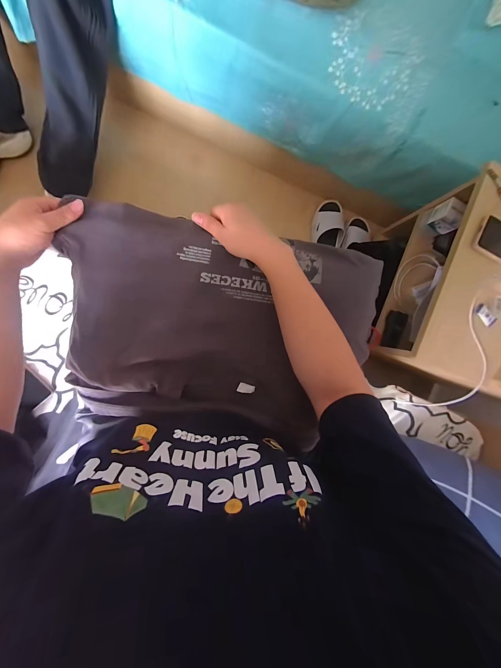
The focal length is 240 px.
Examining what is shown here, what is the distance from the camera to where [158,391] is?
36.8 cm

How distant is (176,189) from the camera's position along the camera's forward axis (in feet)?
2.713

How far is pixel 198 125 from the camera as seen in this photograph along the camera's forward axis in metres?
0.746

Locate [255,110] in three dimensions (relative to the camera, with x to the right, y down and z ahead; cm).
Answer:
(1.3, -62.3, 68.2)

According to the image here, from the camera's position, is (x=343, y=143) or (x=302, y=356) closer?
(x=302, y=356)

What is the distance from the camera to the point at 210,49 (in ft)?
1.887

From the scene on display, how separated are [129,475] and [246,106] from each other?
0.896 m

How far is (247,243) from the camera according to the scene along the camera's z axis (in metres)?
0.336

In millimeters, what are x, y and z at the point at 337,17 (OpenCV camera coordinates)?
(189, -688, 532)

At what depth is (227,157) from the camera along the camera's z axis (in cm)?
79.9

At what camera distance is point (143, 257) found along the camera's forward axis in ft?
1.135

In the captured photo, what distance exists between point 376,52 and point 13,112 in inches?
39.81

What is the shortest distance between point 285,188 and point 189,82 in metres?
0.391

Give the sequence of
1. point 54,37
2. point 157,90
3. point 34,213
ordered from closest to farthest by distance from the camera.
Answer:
point 34,213, point 54,37, point 157,90

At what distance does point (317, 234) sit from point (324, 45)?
45.2 cm

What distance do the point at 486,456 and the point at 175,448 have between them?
823 millimetres

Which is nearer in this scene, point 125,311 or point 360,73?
point 125,311

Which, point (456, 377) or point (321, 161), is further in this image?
point (321, 161)

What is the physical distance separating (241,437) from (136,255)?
11.45 inches

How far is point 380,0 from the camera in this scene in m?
0.543

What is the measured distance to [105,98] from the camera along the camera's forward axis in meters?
0.666

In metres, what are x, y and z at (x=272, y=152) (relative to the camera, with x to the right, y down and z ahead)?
(0.071, -0.574, 0.777)

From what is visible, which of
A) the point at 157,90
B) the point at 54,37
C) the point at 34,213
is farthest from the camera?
the point at 157,90
